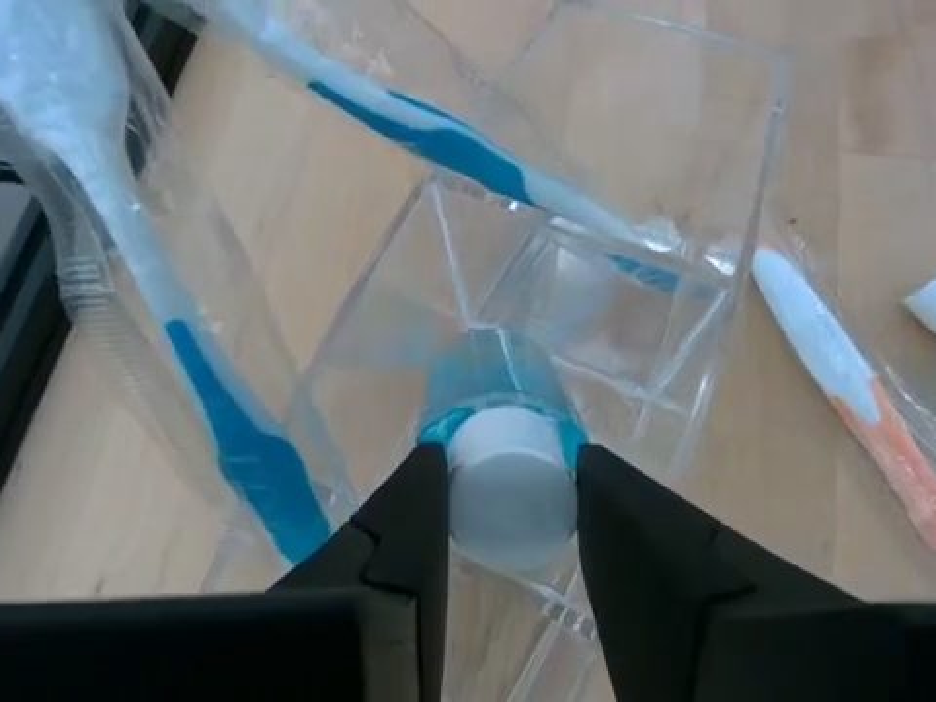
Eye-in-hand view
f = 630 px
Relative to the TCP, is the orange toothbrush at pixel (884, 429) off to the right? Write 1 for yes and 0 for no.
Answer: 1
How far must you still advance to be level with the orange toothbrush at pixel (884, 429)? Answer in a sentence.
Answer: Looking down the gripper's axis, the fingertips are behind the orange toothbrush at pixel (884, 429) by 6.0 cm.
